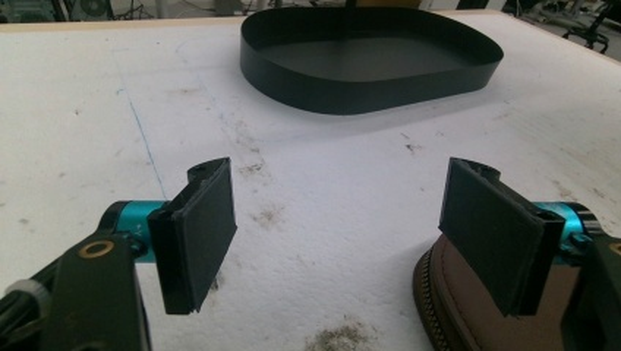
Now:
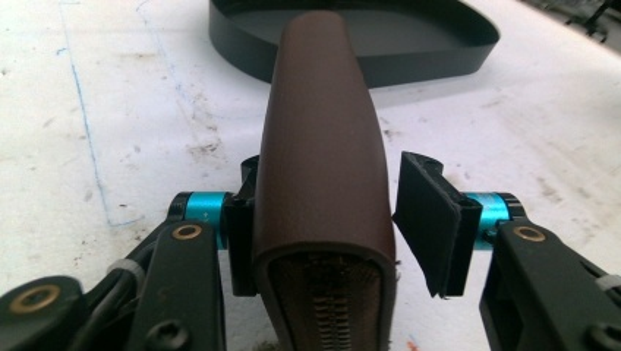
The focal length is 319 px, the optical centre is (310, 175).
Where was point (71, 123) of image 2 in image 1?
[136, 152]
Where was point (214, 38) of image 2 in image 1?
[246, 71]
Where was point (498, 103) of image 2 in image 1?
[508, 114]
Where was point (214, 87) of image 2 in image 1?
[252, 114]
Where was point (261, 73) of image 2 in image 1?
[290, 100]
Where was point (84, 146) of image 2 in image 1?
[150, 171]
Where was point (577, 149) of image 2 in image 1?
[588, 153]
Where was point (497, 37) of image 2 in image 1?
[501, 55]
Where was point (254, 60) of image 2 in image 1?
[285, 89]
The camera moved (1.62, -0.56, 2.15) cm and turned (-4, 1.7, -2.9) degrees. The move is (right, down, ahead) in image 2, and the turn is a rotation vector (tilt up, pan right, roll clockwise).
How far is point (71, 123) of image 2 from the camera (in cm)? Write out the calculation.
In image 1: (136, 152)
Lens distortion: small
Without the rotation = (136, 152) rotated by (4, -1.7, 2.9) degrees = (124, 120)
Parallax in x = 124 - 71 = 53 px
Pixels from centre = 124 - 310 = -186 px
Depth = (focal length × move right - pixels from centre × move ahead) / parallax = (319 × 1.62 - (-186) × 2.15) / 53 = (516.78 - (-399.9)) / 53 = 916.68 / 53 = 17.3 cm
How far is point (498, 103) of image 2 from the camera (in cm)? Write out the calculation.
In image 1: (508, 114)
Lens distortion: small
Without the rotation = (508, 114) rotated by (4, -1.7, 2.9) degrees = (501, 102)
Parallax in x = 501 - 498 = 3 px, too small to triangulate
Depth by eye ≈ 28.6 cm
